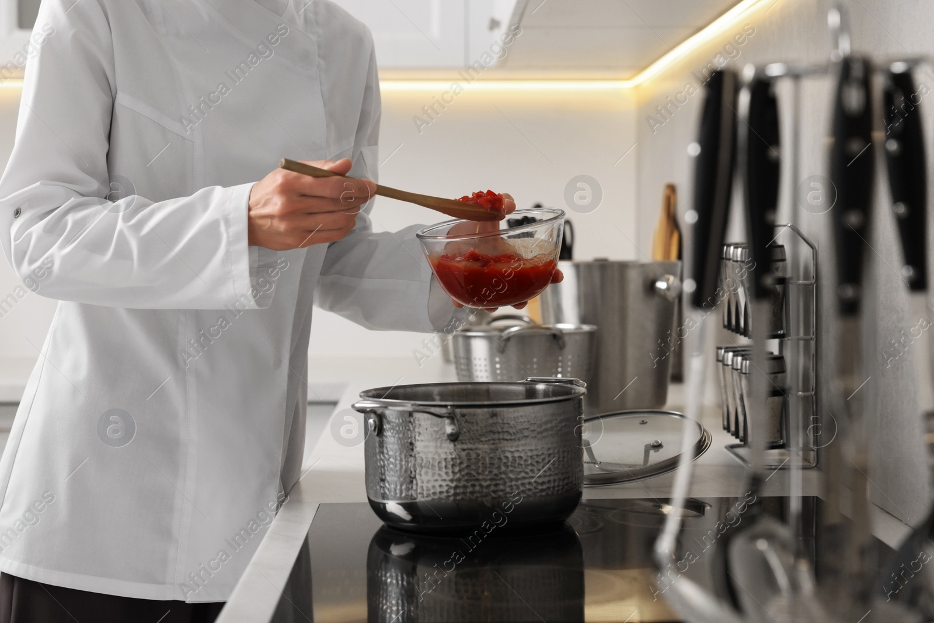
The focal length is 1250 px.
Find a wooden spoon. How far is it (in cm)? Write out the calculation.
Position in the image: (406, 197)
Opposite edges: (279, 162), (502, 219)
Size in pixels = sqrt((502 - 279)^2 + (219 - 162)^2) = 230 px
True size ≈ 26.3 cm
Distance from the camera = focal length * true size / size in pixels = 1250 * 26.3 / 230 = 142.9 cm
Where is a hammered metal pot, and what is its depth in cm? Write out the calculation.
Position in the image: (474, 453)
Opposite edges: (366, 459), (581, 445)
Size in pixels = sqrt((581 - 366)^2 + (459 - 445)^2) = 215 px
True size ≈ 22.0 cm
Distance from the camera = focal length * true size / size in pixels = 1250 * 22.0 / 215 = 127.9 cm
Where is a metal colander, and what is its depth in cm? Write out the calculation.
Position in the image: (524, 350)
Opposite edges: (455, 351), (595, 351)
Size in pixels = 595 - 455 = 140 px
True size ≈ 22.4 cm
Distance from the camera = focal length * true size / size in pixels = 1250 * 22.4 / 140 = 200.0 cm
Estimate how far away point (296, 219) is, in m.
1.324
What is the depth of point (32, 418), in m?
1.478
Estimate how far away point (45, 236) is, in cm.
136.3
